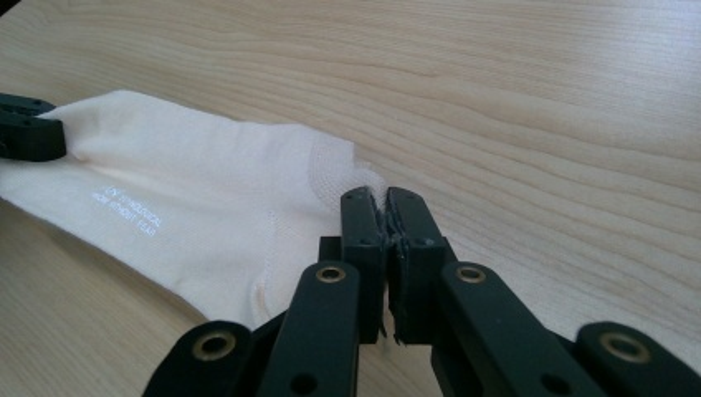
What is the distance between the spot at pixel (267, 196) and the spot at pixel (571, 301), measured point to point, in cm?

About 11.9 cm apart.

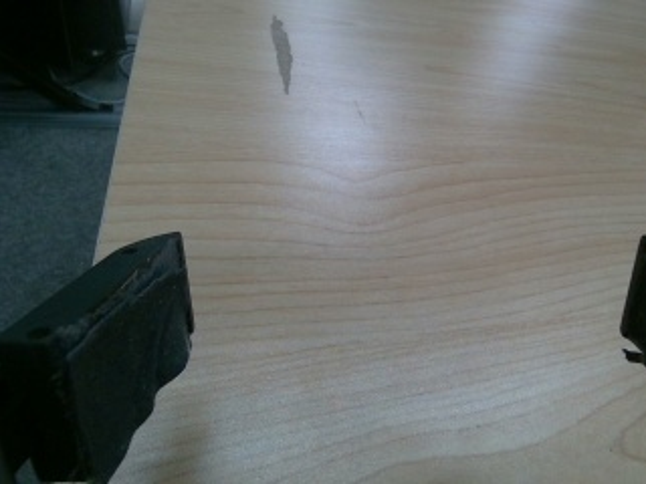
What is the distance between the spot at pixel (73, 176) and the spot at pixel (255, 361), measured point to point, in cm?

About 117.1 cm apart.

